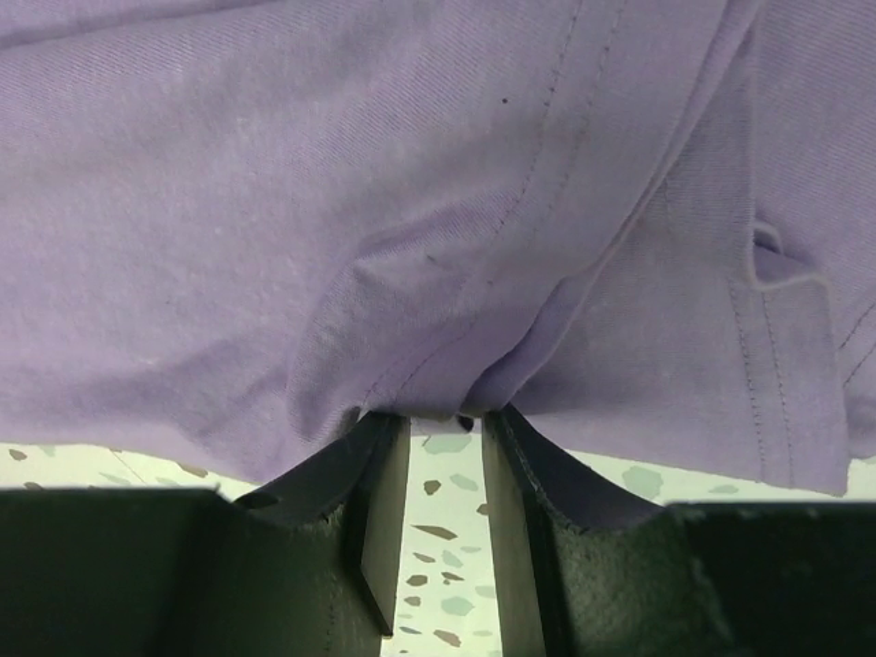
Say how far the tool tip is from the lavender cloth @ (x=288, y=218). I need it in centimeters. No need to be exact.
6 centimeters

